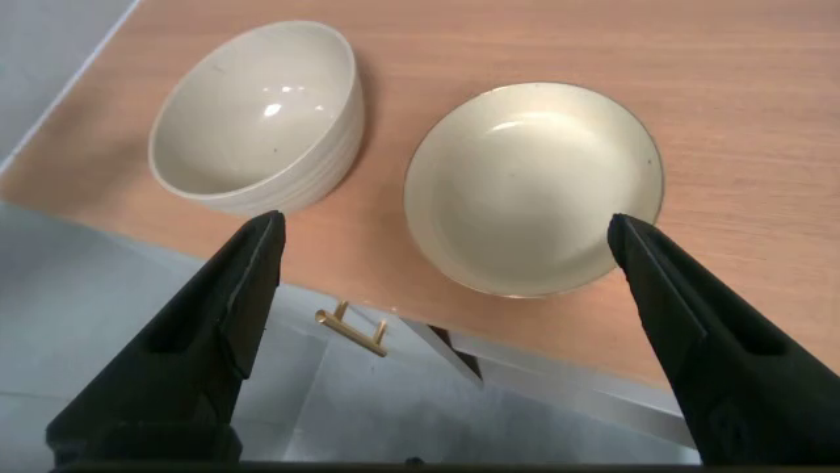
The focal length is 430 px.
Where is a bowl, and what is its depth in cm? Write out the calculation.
Position in the image: (538, 162)
Opposite edges: (404, 189), (663, 189)
Apparent span = 663 - 404 = 259 px
Actual span: about 16.8 cm
Depth = focal length * actual span / apparent span = 430 * 16.8 / 259 = 27.9 cm
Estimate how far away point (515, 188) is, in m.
0.302
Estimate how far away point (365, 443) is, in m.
1.028
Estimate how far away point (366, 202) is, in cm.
34.1
